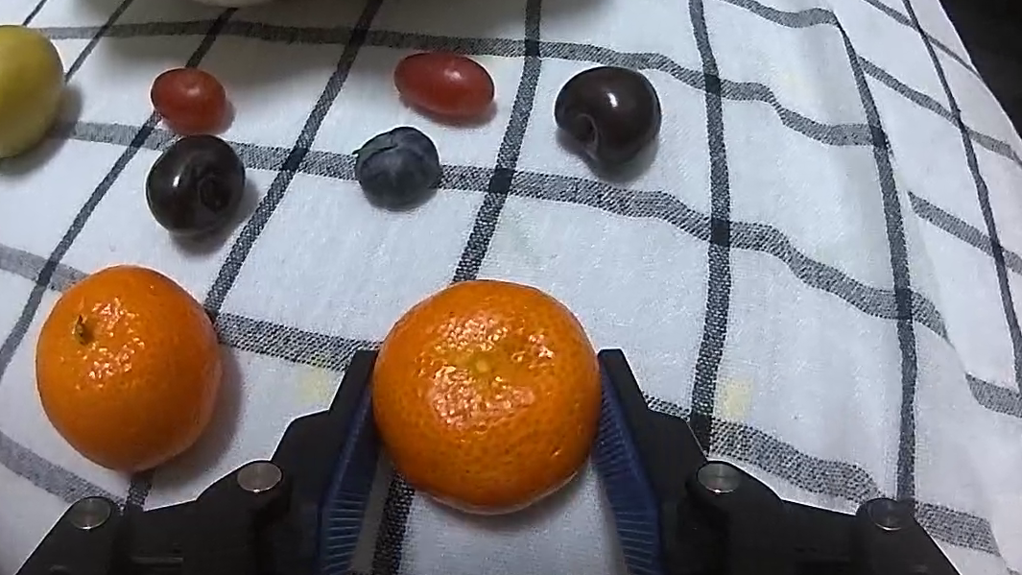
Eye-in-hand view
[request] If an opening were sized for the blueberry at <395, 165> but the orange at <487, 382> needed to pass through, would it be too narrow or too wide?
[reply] Too narrow.
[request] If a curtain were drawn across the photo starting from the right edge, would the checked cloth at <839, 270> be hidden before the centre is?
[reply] Yes.
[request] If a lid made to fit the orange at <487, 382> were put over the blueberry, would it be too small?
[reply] No.
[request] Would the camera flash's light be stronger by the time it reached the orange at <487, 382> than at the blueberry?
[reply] Yes.
